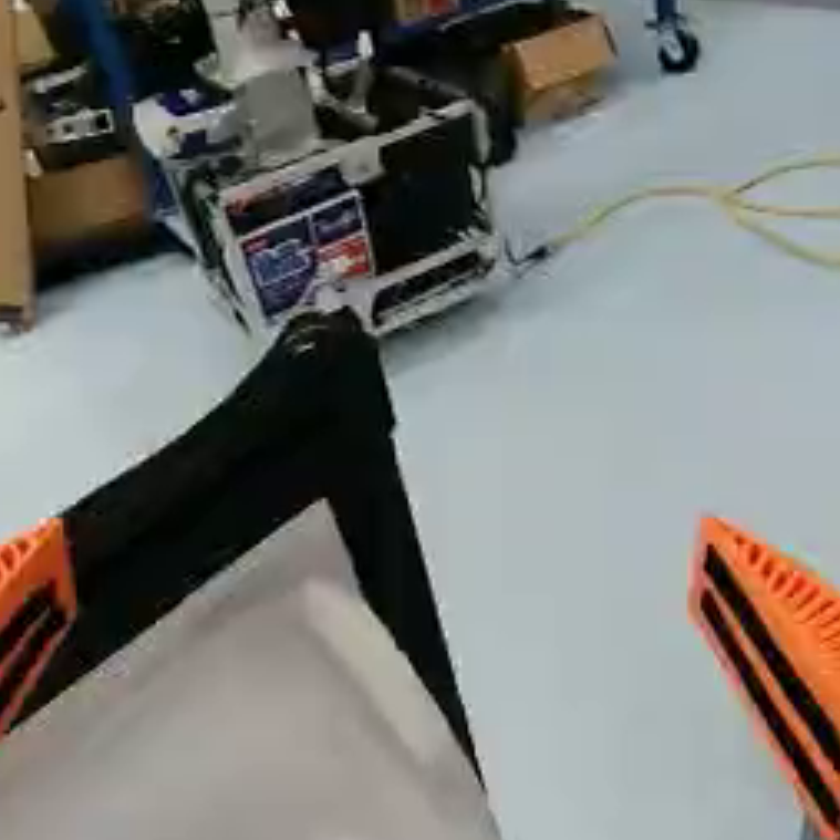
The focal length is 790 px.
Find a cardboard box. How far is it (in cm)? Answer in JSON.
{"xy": [559, 68], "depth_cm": 238.6}
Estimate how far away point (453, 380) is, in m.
1.567
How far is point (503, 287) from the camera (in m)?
1.797
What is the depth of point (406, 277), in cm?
160.7
